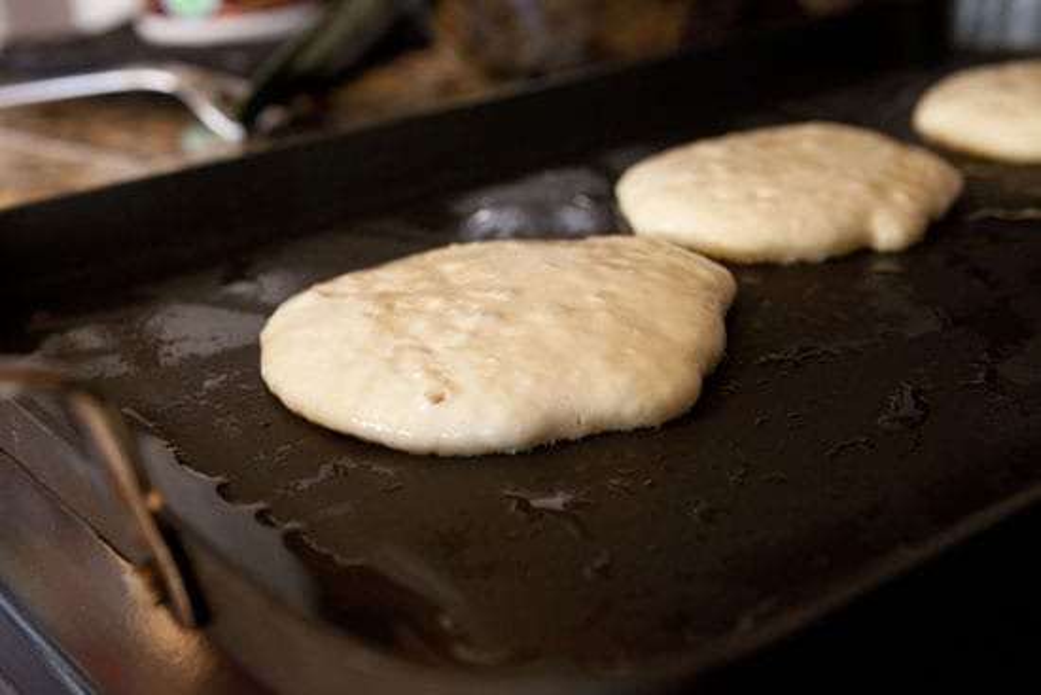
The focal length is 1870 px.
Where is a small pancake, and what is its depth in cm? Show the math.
Pixel: (788, 192)
Opposite edges: (617, 196), (958, 188)
Size in pixels = √((958 − 617)² + (196 − 188)²) = 341 px
Real size ≈ 11.0 cm
Depth = focal length × real size ÷ size in pixels = 1870 × 11.0 ÷ 341 = 60.3 cm
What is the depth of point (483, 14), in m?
0.782
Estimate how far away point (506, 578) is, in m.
0.445
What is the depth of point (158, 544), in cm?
42.5
